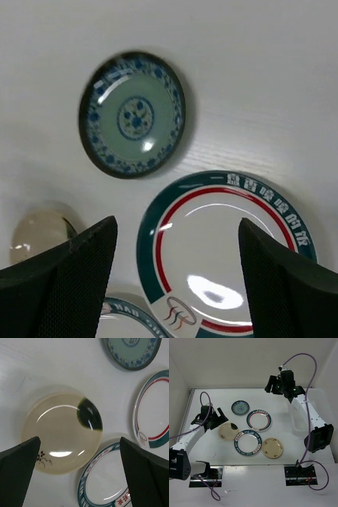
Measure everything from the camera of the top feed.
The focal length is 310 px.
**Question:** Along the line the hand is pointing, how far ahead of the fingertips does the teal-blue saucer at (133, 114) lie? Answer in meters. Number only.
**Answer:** 0.223

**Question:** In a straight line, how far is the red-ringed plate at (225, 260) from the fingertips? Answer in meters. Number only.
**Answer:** 0.197

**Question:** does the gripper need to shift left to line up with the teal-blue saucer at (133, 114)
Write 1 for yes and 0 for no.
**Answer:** 1

